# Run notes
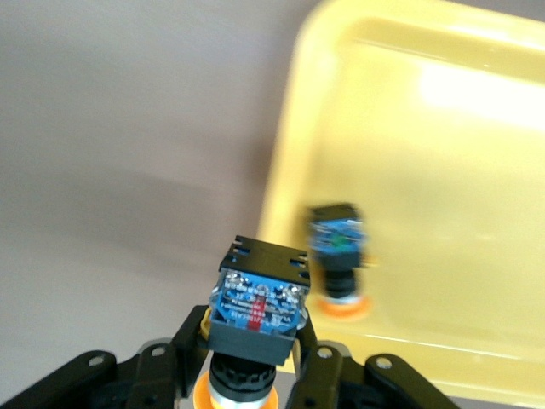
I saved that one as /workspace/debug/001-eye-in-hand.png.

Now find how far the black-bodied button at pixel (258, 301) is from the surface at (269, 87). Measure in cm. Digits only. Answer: 13.7
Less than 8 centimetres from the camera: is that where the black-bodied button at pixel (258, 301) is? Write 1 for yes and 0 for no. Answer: 0
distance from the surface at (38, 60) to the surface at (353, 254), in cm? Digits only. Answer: 23.3
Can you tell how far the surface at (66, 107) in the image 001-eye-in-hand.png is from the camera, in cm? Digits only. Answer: 21.0
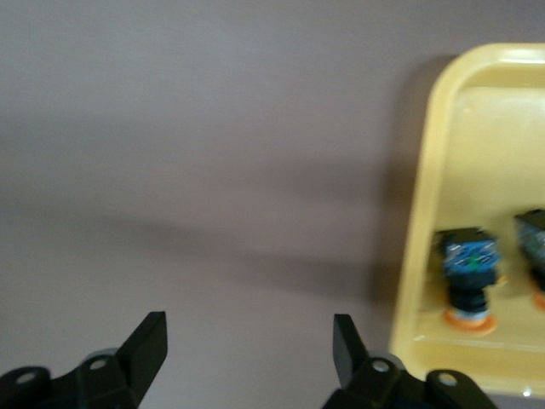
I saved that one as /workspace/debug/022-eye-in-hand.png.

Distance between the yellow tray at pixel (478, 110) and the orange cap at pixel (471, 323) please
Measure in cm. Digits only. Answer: 16.5
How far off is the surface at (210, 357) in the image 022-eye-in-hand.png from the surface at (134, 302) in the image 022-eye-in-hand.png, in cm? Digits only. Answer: 9.0
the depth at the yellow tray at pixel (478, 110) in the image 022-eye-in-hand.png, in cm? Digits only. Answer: 23.5
